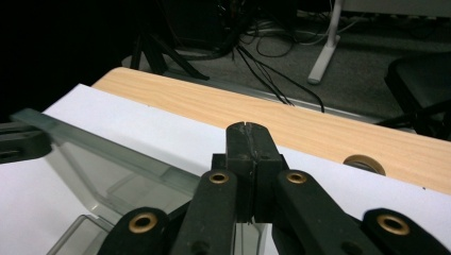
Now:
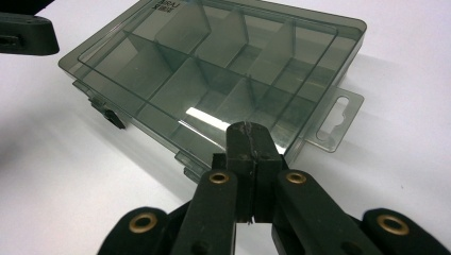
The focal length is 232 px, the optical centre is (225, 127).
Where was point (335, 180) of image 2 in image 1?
out of view
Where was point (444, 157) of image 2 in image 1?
out of view
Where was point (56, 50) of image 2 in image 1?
moved
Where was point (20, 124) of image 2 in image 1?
out of view
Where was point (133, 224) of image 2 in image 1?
on the gripper
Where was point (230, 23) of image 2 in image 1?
out of view
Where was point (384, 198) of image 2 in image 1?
out of view
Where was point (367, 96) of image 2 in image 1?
out of view
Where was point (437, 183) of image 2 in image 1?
out of view
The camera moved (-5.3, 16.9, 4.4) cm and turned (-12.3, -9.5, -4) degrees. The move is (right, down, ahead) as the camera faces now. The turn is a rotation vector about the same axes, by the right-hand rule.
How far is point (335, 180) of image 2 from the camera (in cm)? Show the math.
Match in image 1: out of view, so can't triangulate
Estimated depth ≈ 14.7 cm
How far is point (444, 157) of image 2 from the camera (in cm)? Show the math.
Match in image 1: out of view, so can't triangulate
Estimated depth ≈ 13.8 cm
